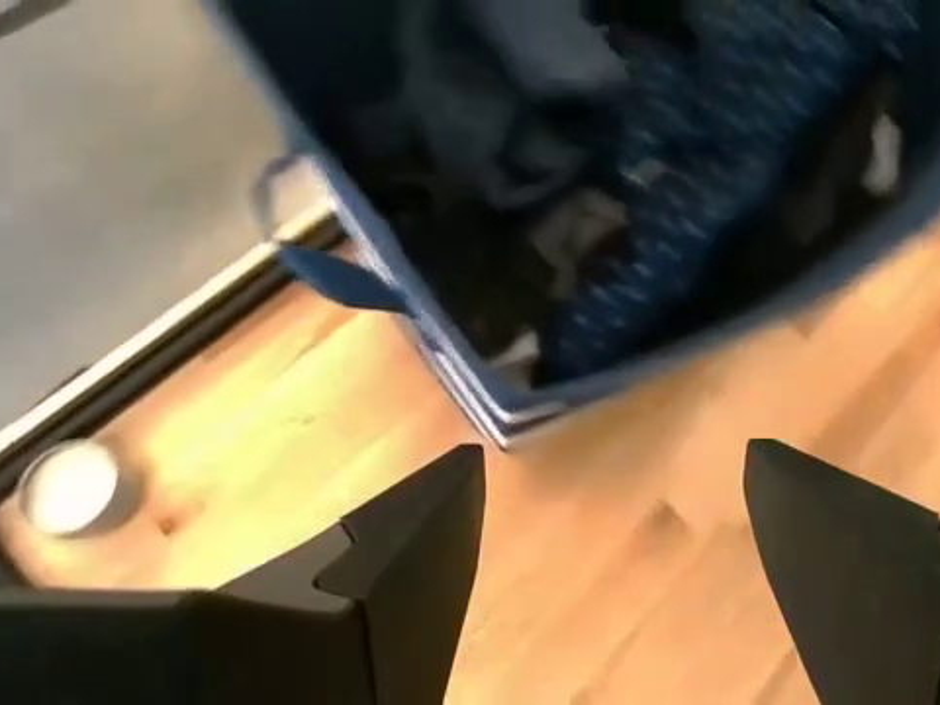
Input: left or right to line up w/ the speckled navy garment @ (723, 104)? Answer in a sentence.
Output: With respect to the fingers, the speckled navy garment @ (723, 104) is located on the right.
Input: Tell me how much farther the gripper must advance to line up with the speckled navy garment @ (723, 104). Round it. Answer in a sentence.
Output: The approach-axis offset between the TCP and the speckled navy garment @ (723, 104) is 24 cm.
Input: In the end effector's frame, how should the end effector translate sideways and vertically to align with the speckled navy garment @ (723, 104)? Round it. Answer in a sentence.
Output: The alignment correction needed for the speckled navy garment @ (723, 104) in the gripper's frame is 7 cm right and 7 cm up.
